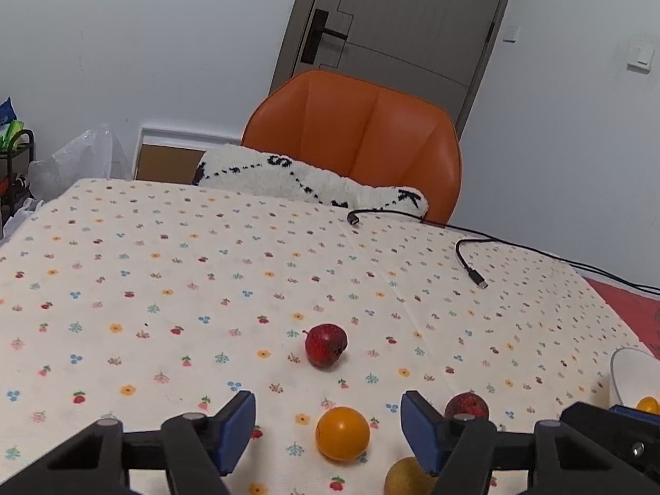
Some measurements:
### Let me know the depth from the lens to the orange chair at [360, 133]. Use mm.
829 millimeters or so.

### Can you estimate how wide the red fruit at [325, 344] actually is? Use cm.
It measures about 2.3 centimeters.

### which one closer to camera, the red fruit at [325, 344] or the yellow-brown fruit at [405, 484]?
The yellow-brown fruit is nearer.

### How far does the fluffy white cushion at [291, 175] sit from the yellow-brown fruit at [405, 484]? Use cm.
Just about 68.3 centimeters.

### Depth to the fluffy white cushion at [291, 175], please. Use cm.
Depth: 74.0 centimeters.

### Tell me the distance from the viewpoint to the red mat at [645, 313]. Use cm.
Roughly 55.1 centimeters from the viewpoint.

